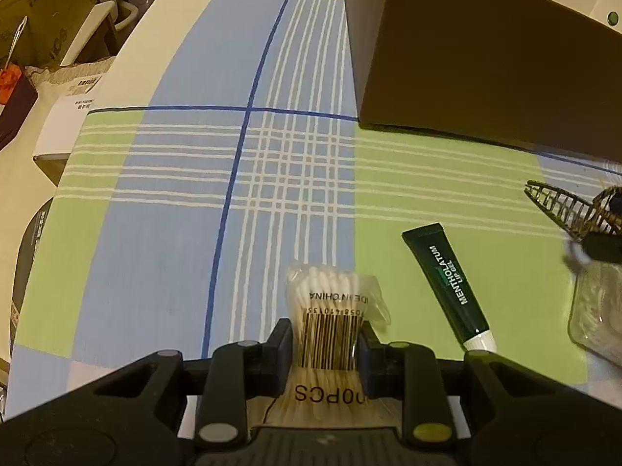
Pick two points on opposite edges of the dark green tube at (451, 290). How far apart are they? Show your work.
Real size: about 1.8 cm
Endpoints: (436, 298), (468, 283)
Size in the image = sqrt((468 - 436)^2 + (298 - 283)^2) = 35 px
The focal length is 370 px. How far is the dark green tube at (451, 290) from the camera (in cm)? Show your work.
Depth = focal length * real size / size in the image = 370 * 1.8 / 35 = 19.0 cm
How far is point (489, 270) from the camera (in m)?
0.20
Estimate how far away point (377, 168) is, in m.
0.22
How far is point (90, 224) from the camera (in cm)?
18.7
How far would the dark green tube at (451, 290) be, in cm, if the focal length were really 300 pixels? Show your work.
Depth = focal length * real size / size in the image = 300 * 1.8 / 35 = 15.4 cm
